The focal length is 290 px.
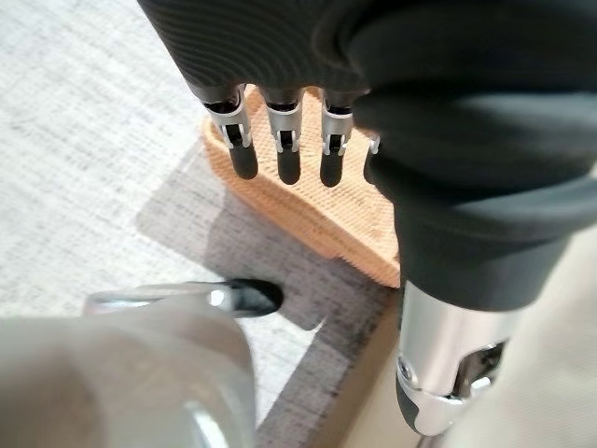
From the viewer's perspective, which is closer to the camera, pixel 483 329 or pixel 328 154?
pixel 483 329

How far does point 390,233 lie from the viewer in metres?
0.492

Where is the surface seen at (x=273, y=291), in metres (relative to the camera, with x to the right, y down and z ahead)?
(-0.060, 0.096, 0.544)

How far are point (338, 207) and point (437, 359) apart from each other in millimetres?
417

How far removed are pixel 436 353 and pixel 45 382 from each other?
0.129 meters

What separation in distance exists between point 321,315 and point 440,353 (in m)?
0.520

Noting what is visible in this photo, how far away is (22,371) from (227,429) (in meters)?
0.079

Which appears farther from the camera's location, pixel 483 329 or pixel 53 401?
pixel 53 401

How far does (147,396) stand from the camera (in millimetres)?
113

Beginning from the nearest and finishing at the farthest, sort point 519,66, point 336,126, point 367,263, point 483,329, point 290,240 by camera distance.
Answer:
point 519,66 < point 483,329 < point 336,126 < point 367,263 < point 290,240

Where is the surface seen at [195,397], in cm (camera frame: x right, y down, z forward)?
(-4.8, 6.8, 12.6)

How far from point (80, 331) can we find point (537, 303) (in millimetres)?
439

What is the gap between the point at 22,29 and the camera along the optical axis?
20.15 inches

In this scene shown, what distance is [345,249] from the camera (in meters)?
0.451

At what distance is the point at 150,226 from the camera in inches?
20.59

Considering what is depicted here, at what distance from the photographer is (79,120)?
0.518 meters

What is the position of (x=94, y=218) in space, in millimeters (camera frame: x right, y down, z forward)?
(-368, -39, 504)

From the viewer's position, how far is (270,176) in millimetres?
366

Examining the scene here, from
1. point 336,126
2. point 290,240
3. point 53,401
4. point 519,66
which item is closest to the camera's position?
point 519,66

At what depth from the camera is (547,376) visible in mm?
300

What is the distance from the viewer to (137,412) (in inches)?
4.11

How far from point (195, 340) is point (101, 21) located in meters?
0.685

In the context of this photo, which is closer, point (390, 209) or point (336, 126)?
point (336, 126)
